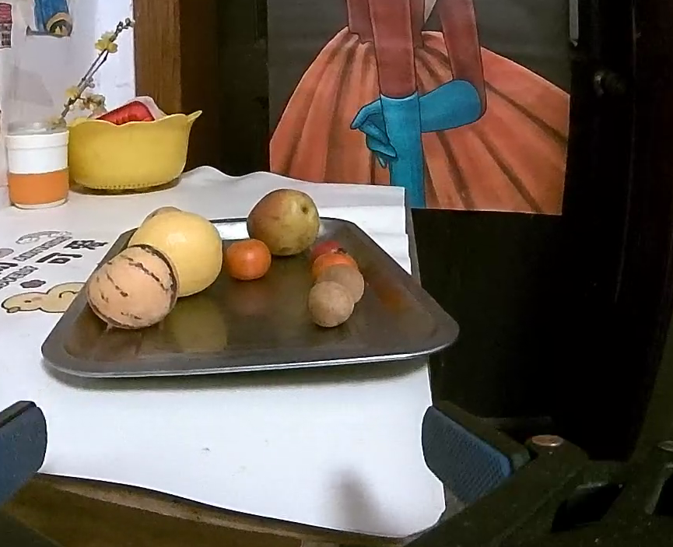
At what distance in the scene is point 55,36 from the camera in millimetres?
737

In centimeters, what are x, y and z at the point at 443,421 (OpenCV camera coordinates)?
(2.3, 3.1, 11.9)

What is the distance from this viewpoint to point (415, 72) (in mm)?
1073

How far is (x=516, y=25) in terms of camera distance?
1.036 meters

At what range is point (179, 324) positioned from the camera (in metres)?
0.329

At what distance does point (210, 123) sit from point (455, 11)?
20.68 inches

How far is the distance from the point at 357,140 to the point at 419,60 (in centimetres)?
20.1

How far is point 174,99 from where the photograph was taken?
2.922 ft

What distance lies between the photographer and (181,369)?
249 mm

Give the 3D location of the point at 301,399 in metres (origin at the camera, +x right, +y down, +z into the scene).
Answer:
(-0.015, 0.056, 0.255)

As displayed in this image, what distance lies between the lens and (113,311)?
298 mm

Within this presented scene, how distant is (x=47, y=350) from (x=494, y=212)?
3.347 feet

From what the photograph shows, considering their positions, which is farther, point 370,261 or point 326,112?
point 326,112

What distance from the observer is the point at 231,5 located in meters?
1.045

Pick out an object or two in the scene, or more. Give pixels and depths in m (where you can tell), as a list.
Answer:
- metal tray [251,345]
- orange-and-white cup [37,166]: 0.640 m
- brownish-green pear-like fruit [284,222]: 0.444 m
- large yellow fruit [181,250]
- small orange citrus [247,260]: 0.405 m
- yellow bowl [128,155]: 0.716 m

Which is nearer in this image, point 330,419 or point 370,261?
point 330,419

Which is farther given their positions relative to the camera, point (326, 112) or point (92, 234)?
point (326, 112)

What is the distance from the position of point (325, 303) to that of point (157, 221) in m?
0.123
